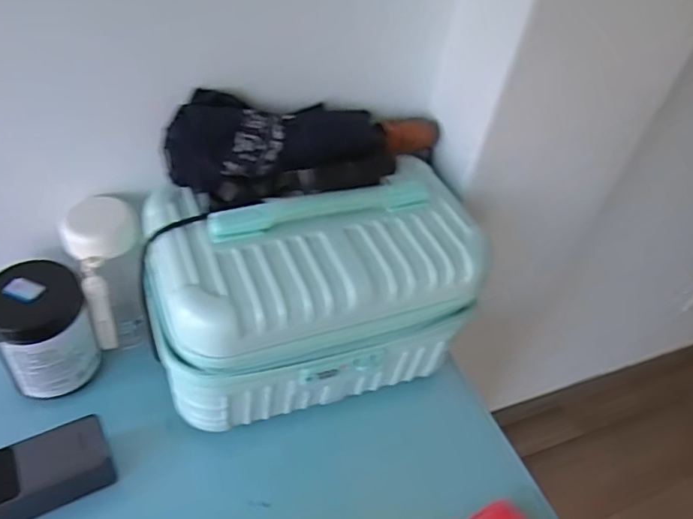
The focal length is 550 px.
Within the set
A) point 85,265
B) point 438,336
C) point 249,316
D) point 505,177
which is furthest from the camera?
point 505,177

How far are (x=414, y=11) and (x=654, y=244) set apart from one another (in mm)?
1133

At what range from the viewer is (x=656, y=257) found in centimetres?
146.6

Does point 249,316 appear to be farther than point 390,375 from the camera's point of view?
No

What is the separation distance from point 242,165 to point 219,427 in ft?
0.83

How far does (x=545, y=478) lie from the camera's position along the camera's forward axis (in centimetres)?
148.1

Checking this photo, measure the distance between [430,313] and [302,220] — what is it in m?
0.15

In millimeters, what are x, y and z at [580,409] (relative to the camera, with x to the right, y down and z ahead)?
(601, 389, 1455)

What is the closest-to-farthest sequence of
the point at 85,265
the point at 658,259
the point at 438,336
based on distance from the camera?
the point at 85,265 < the point at 438,336 < the point at 658,259

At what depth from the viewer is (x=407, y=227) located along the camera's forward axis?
53.1 centimetres

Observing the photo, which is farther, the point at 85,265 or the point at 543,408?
the point at 543,408

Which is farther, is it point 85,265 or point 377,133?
point 377,133

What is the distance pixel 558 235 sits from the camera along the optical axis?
144.3 cm

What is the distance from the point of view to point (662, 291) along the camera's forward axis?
1.48m

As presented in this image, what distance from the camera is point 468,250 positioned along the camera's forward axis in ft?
1.71

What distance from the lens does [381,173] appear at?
0.54m

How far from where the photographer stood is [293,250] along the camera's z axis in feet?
1.59

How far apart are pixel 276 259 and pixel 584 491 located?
130.4cm

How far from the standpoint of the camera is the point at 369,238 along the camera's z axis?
51.1cm

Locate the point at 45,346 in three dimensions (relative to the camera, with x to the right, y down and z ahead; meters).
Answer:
(-0.282, 0.082, 0.493)

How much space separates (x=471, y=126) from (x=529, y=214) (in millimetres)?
813

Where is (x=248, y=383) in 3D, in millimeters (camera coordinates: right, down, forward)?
(-88, 111, 481)

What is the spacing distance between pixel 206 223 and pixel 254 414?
19.2 centimetres
